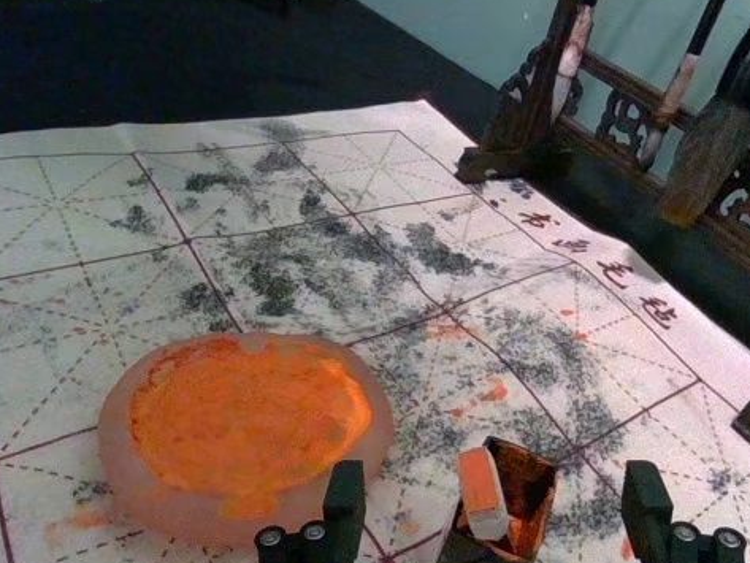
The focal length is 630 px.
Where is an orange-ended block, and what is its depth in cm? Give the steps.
Location: (485, 508)
Opposite edges: (472, 449), (492, 540)
Size in the image = √((492 - 472)² + (540 - 449)²) = 93 px
Physical size ≈ 2.6 cm
Depth = focal length · physical size / size in the image = 630 · 2.6 / 93 = 17.6 cm
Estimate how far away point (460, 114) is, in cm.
54.6
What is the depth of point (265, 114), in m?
0.463
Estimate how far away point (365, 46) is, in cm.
63.6
